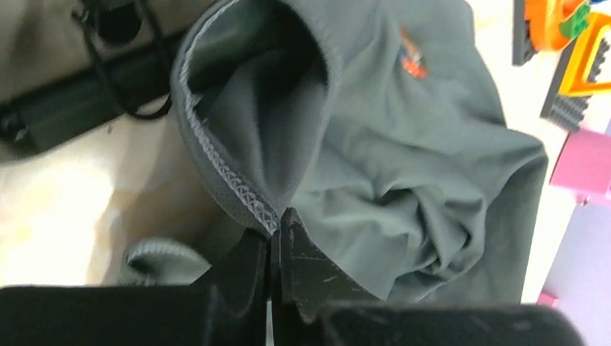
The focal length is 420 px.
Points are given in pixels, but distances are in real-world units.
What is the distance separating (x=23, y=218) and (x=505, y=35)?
413 mm

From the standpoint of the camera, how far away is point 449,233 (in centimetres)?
32.9

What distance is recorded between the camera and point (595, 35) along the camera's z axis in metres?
0.493

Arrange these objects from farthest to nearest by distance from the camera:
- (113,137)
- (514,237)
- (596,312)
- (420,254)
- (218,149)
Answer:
(596,312) → (514,237) → (420,254) → (113,137) → (218,149)

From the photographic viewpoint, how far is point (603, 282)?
2.527 ft

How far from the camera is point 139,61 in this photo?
0.154 metres

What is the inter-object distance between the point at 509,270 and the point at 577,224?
0.546 metres

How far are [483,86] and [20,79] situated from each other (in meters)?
0.314

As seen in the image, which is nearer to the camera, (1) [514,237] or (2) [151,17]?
(2) [151,17]

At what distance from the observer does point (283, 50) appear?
16.4 centimetres

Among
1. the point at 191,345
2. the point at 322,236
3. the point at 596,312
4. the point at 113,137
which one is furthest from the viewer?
the point at 596,312

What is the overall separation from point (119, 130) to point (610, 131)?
906 mm

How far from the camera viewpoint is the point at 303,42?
16.5cm

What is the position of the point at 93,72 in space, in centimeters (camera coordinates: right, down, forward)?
(-7.7, -3.7, 14.5)

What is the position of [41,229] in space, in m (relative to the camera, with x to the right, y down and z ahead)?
(-0.112, 0.024, 0.168)

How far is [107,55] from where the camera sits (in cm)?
14.8

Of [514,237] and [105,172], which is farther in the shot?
[514,237]

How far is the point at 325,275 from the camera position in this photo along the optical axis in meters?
0.089

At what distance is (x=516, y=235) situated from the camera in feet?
1.210

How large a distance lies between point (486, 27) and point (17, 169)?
368mm

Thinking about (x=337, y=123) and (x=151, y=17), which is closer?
(x=151, y=17)

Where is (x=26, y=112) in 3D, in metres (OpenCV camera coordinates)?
(-0.094, -0.020, 0.133)

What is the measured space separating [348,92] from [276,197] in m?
0.132
